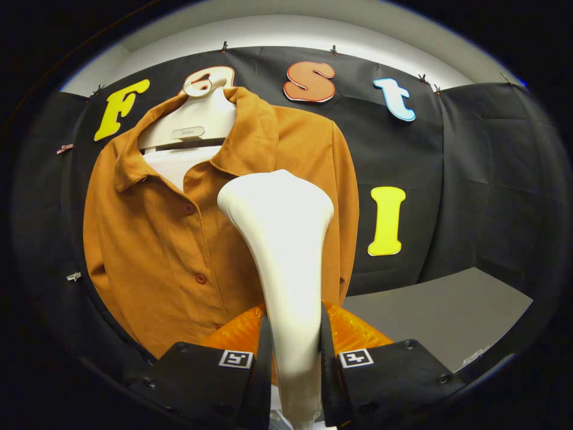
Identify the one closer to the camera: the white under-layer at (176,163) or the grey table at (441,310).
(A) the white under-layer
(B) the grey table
A
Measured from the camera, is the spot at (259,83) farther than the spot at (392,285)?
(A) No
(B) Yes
A
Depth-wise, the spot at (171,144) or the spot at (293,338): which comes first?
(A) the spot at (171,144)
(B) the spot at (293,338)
B
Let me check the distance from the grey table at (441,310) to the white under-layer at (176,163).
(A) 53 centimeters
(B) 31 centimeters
A
